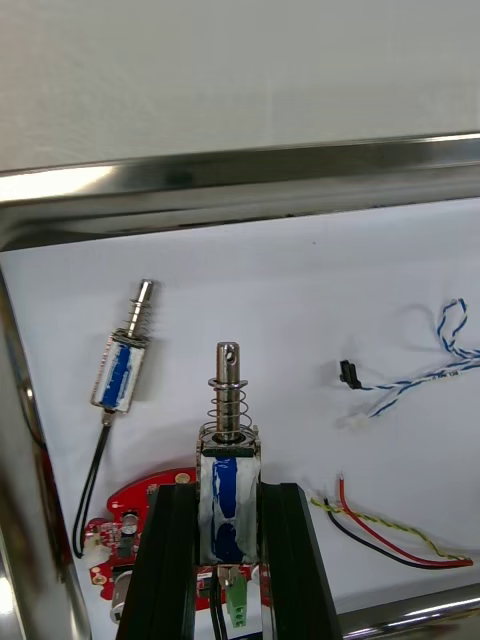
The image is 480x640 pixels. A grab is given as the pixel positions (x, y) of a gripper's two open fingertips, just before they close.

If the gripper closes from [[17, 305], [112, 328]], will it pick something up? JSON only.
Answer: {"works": false, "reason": "finger_hits_object"}

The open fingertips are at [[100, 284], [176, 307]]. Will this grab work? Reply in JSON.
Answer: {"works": false, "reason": "slips"}

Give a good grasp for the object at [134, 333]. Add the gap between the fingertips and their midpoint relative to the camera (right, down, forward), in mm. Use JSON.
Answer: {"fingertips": [[83, 330], [173, 354]], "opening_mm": 38, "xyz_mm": [-42, 14, 163]}

